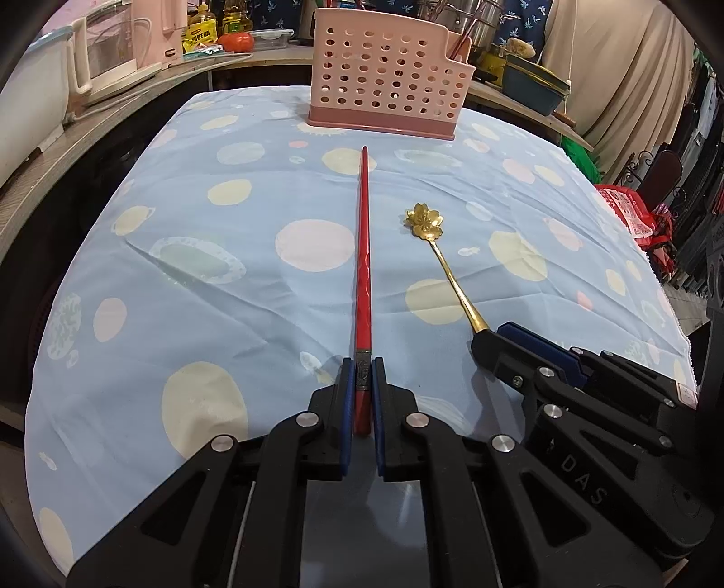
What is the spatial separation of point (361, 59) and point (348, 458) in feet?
1.07

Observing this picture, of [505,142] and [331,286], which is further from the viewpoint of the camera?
[505,142]

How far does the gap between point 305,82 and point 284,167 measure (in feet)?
1.75

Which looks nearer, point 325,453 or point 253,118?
point 325,453

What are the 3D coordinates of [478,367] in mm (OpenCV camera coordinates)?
(62, 39, 135)

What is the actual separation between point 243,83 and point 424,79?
573 mm

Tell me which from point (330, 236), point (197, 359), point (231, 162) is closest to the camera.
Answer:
point (197, 359)

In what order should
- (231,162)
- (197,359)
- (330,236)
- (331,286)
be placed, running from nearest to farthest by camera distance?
(197,359) < (331,286) < (330,236) < (231,162)

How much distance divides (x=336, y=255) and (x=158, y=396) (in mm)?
127

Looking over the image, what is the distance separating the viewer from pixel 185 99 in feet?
1.28

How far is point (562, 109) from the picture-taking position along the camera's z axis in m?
0.67

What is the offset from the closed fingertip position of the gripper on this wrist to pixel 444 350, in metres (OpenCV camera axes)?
(0.043, -0.005, 0.008)

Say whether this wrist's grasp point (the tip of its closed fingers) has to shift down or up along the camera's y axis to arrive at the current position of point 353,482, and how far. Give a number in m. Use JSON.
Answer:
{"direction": "down", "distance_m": 0.045}

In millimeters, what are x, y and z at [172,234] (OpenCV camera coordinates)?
(-131, -41, 156)

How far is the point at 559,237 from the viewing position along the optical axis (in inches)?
8.65

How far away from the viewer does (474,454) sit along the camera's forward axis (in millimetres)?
67

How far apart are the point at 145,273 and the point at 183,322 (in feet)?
0.17

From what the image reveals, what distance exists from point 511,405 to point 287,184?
21.3 centimetres

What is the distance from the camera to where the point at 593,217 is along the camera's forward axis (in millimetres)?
270

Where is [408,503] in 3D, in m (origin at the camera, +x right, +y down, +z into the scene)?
(0.020, 0.090, 0.094)

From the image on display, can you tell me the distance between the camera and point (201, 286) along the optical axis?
0.14 m

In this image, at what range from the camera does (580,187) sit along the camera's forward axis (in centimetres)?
32.5

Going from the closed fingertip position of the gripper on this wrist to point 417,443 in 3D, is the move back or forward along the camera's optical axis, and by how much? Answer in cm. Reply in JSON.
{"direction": "back", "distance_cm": 5.9}

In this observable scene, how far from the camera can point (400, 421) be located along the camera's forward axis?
0.265 feet

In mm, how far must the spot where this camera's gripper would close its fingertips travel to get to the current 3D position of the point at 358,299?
36

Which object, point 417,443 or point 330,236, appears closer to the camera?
point 417,443

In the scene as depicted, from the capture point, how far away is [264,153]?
22.5 cm
